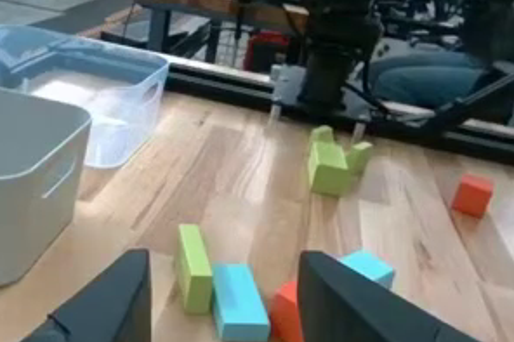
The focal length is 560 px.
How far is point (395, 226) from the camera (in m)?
0.51
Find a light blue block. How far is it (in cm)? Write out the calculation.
Location: (240, 308)
Edge pixels: (214, 303), (263, 303)
Apparent size = 263 - 214 = 49 px
Real size: about 3.1 cm
Distance = focal length * real size / apparent size = 560 * 3.1 / 49 = 35.4 cm
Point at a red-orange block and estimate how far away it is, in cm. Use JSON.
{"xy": [285, 332], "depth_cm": 34.3}
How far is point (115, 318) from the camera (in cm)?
7.7
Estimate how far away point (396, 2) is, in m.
0.54
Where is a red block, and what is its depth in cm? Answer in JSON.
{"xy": [474, 186], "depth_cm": 54.6}
